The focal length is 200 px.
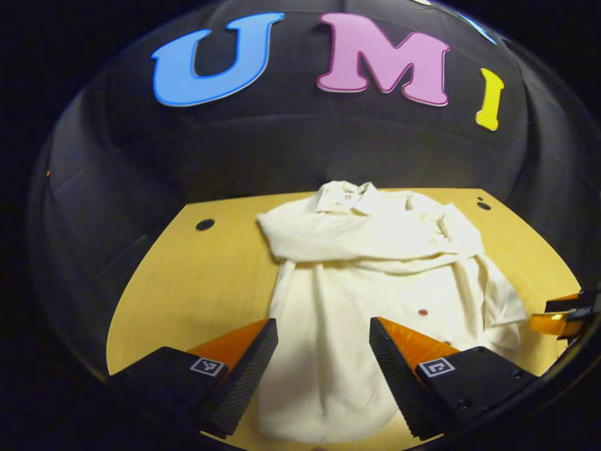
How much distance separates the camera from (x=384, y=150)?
0.465m

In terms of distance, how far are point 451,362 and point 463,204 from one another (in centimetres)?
61.4

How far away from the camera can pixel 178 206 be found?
578mm

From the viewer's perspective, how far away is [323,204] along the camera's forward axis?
481mm

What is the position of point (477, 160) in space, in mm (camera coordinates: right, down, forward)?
(607, -269, 456)

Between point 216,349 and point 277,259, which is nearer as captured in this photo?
point 216,349

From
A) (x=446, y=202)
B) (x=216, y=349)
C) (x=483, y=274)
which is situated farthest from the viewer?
(x=446, y=202)

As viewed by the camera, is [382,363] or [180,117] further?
[180,117]

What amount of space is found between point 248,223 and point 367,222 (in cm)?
27.6

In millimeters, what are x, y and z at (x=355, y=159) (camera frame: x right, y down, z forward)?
(141, -201, 490)

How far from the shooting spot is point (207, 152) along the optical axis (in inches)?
17.88

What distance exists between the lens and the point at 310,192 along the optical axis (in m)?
0.570

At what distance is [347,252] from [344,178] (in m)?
0.319

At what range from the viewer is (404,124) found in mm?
403

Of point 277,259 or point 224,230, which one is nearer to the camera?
point 277,259

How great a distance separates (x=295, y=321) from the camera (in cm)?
24.2

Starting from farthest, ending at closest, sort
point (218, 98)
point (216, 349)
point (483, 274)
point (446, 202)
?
point (446, 202), point (218, 98), point (483, 274), point (216, 349)

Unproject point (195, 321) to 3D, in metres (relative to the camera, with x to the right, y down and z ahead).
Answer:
(-0.172, 0.168, 0.251)

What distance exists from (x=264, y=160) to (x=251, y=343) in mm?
480

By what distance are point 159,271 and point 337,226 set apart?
15.90 inches

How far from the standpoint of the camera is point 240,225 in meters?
0.469

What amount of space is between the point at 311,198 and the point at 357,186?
0.488 ft

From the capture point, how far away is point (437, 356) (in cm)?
6.2
